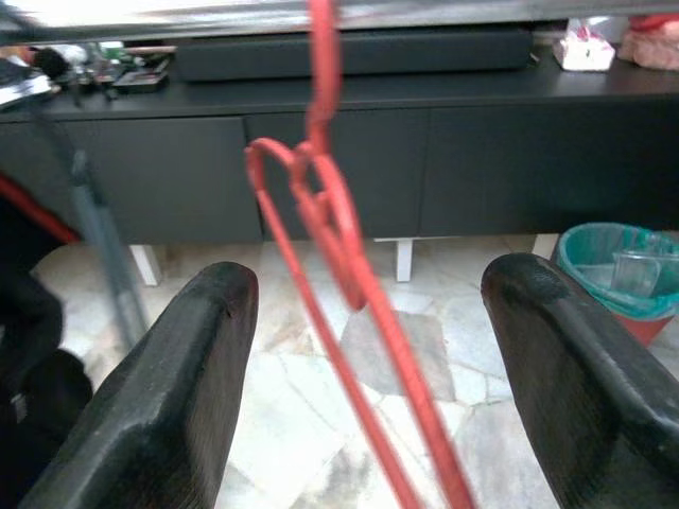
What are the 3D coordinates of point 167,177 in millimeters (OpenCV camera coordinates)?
(-373, -155, 920)

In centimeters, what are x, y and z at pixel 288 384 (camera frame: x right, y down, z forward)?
(-12.1, 30.1, 96.4)

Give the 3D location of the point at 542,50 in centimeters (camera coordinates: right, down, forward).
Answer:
(48.1, -47.8, 103.0)

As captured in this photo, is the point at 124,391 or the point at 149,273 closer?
the point at 124,391

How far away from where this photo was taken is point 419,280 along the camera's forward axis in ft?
3.948

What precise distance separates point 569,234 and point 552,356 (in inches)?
38.42

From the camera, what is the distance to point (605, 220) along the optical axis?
0.986 metres

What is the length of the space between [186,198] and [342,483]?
0.666 m

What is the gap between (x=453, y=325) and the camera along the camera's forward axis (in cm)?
107.8

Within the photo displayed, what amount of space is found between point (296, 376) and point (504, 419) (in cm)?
45.3

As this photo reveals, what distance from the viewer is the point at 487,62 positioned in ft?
3.023

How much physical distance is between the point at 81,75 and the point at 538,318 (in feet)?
3.839

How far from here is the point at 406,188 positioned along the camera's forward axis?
0.938 metres

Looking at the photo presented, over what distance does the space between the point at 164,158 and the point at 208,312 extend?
914mm

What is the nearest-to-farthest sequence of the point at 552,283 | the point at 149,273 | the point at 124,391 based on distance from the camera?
1. the point at 124,391
2. the point at 552,283
3. the point at 149,273

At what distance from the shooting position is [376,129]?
0.858 m

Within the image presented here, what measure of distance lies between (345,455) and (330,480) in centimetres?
5.5

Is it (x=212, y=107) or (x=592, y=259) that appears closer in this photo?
(x=212, y=107)

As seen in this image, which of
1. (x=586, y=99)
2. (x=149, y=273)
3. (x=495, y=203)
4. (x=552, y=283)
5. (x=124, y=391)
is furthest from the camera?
(x=149, y=273)

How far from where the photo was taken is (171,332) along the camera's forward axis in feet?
0.219

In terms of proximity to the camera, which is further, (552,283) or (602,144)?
(602,144)

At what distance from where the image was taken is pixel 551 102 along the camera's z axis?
32.47 inches

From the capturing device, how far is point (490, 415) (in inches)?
35.24
